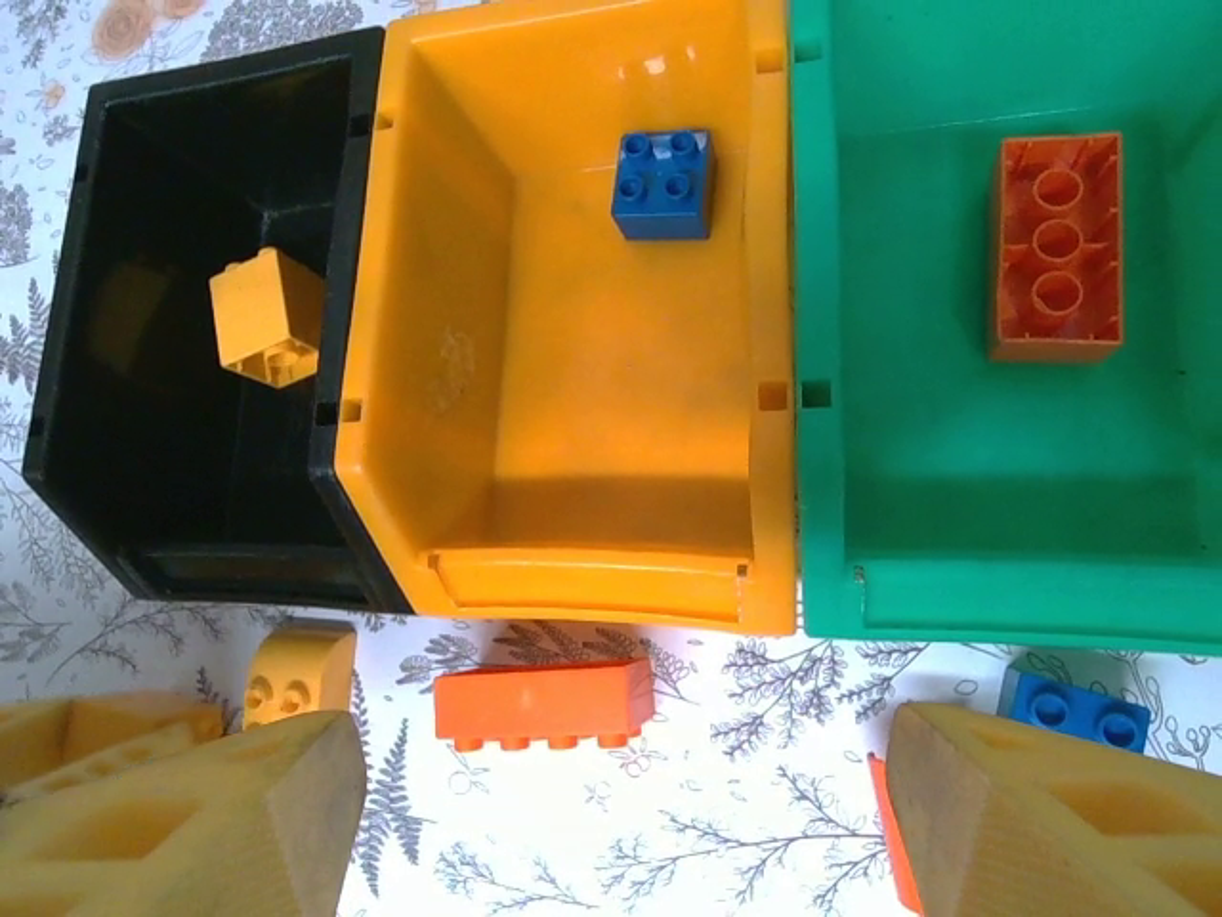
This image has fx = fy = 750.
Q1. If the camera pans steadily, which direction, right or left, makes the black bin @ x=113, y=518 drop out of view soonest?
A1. Right.

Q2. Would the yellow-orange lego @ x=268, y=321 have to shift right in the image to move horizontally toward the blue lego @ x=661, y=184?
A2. Yes.

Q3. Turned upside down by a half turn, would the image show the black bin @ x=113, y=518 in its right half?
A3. Yes.

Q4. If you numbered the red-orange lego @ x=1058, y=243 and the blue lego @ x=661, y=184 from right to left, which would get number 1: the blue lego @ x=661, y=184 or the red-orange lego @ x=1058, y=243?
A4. The red-orange lego.

